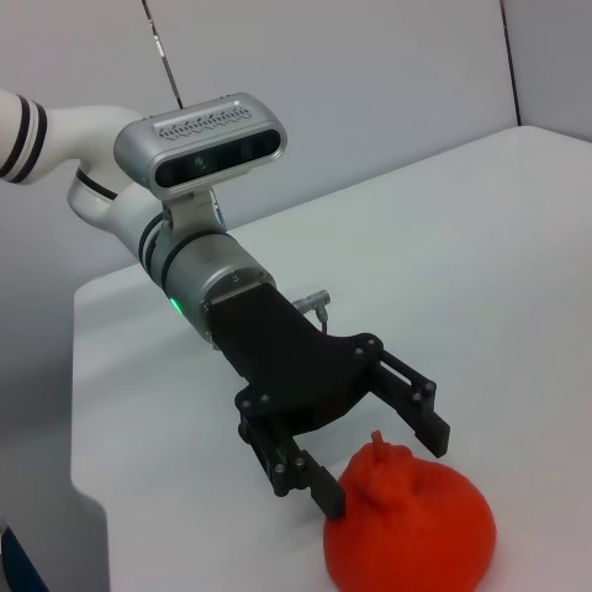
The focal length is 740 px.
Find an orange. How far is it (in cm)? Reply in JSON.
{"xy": [422, 532], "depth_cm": 34.9}
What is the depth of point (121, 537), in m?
0.465
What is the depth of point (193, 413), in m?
0.567
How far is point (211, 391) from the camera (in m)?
0.587
